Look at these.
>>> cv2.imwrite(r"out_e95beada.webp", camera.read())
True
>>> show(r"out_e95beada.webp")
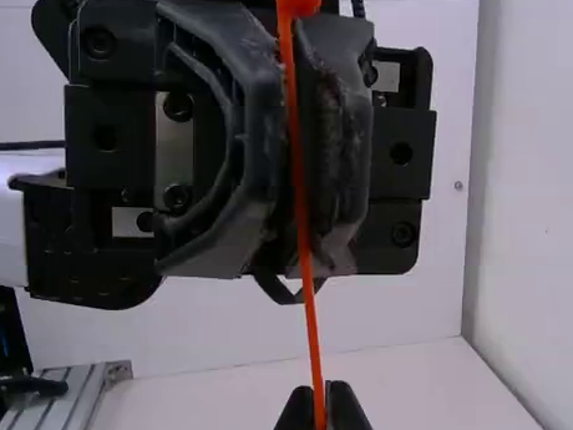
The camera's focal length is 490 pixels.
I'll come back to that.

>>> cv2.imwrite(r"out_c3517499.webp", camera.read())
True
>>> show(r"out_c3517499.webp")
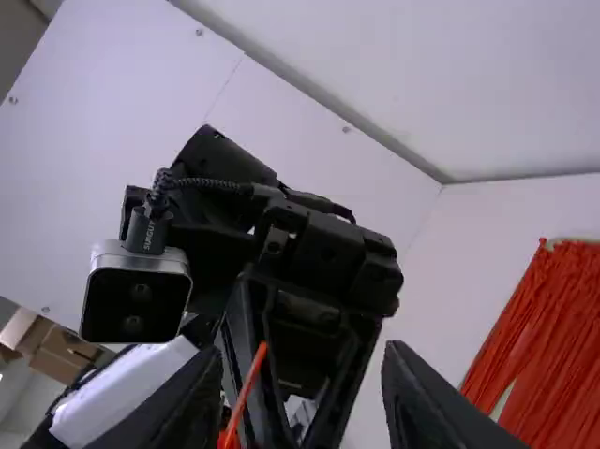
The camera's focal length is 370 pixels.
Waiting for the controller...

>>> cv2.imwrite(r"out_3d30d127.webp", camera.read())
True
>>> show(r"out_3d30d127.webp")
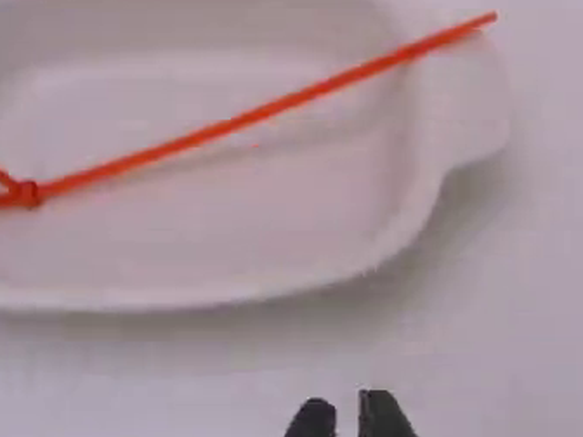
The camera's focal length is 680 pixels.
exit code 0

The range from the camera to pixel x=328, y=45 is 275 millimetres.
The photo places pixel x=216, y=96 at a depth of 278 millimetres.
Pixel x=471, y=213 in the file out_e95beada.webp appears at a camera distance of 864 millimetres.
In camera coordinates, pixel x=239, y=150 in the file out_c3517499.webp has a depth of 237 millimetres.
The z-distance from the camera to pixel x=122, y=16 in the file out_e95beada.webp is 121 millimetres.
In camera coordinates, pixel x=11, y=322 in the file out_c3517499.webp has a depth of 2436 millimetres.
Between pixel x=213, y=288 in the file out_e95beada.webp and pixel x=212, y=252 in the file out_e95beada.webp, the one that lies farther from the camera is pixel x=213, y=288 in the file out_e95beada.webp.
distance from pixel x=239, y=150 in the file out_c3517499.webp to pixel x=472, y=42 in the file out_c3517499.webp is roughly 433 millimetres
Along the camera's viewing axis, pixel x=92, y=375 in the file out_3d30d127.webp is 224 millimetres out.
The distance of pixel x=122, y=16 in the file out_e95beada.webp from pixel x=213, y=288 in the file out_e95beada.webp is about 739 millimetres.
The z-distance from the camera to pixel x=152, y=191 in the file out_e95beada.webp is 135 millimetres.
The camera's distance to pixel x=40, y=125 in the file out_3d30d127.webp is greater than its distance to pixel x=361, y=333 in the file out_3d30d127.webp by 55 millimetres.
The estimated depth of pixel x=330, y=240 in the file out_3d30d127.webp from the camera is 238 millimetres.
